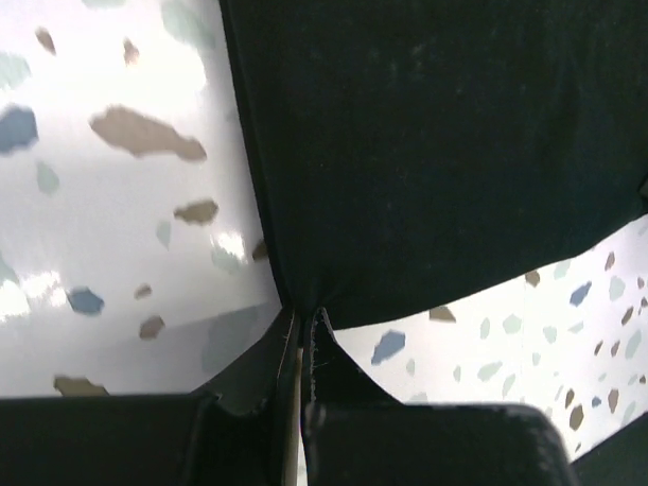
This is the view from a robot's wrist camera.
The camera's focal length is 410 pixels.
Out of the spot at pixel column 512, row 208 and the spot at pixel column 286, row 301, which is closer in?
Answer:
The spot at pixel column 286, row 301
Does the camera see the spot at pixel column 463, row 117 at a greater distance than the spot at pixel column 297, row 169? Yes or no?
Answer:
Yes
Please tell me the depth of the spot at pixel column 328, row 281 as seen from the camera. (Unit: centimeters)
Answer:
~15.1 cm
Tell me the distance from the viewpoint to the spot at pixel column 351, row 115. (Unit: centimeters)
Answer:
~14.3 cm
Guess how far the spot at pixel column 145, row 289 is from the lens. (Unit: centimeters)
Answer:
~12.8 cm
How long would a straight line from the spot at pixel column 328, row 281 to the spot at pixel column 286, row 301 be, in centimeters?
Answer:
~1.7 cm
